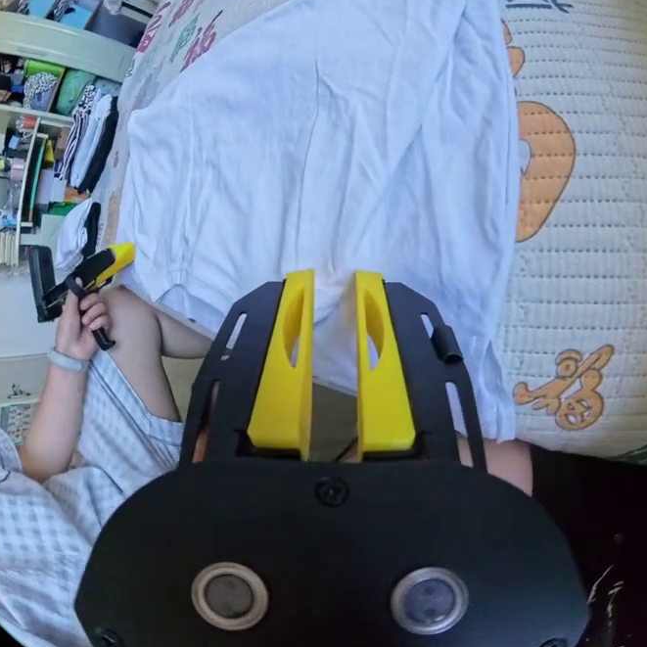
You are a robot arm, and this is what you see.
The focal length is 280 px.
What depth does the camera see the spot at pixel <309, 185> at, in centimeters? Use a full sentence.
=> The camera is separated from the spot at pixel <309, 185> by 16.4 cm.
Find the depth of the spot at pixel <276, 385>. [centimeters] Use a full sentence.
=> Relative to the camera, the spot at pixel <276, 385> sits at a depth of 7.5 cm.
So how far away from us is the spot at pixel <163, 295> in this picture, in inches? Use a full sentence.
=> The camera is separated from the spot at pixel <163, 295> by 12.9 in.
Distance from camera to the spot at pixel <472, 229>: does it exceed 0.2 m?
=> no
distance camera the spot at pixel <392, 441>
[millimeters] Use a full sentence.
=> Relative to the camera, the spot at pixel <392, 441> sits at a depth of 62 mm.
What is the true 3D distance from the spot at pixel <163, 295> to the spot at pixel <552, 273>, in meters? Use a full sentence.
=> The segment joining the spot at pixel <163, 295> and the spot at pixel <552, 273> has a length of 0.392 m.
